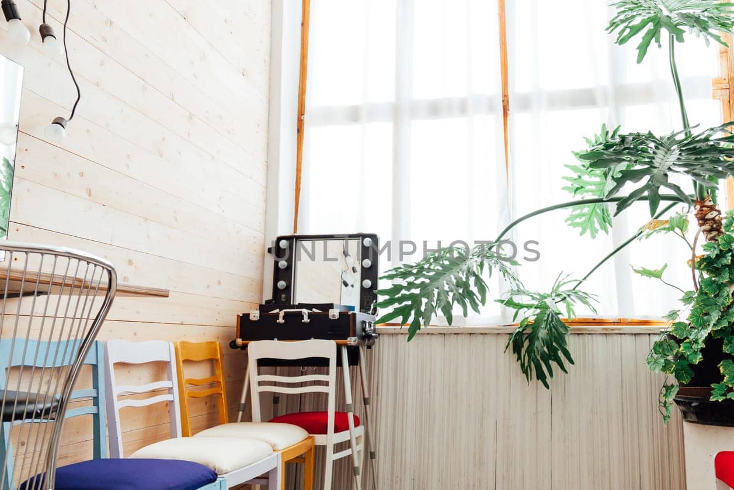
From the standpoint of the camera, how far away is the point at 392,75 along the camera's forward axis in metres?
3.53

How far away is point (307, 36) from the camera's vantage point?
3.77 metres

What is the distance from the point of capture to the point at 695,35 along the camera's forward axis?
9.36 feet

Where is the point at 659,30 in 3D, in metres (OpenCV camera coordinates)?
(1.15, -0.84, 2.42)

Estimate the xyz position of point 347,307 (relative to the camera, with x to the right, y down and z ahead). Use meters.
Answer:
(-0.09, 0.29, 2.92)

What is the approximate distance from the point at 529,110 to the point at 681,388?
162cm

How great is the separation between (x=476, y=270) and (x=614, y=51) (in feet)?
4.84

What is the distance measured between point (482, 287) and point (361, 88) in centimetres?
157

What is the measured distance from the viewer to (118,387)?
6.77ft

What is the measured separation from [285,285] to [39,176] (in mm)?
1604

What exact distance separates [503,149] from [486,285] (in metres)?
1.04

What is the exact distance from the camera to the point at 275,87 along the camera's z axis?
353 centimetres

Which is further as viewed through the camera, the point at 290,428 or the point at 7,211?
the point at 290,428

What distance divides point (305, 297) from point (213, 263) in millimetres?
603

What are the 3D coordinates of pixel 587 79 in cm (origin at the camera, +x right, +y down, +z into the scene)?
(115, -86, 324)

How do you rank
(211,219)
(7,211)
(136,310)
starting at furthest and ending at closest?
(211,219), (136,310), (7,211)

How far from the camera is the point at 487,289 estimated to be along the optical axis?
2559 millimetres

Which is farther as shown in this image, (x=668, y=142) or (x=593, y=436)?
(x=593, y=436)

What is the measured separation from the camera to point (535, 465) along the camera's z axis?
9.61 feet

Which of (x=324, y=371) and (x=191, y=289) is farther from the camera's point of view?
(x=324, y=371)

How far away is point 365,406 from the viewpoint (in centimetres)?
302

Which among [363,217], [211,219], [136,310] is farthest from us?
[363,217]

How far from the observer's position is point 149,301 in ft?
7.87
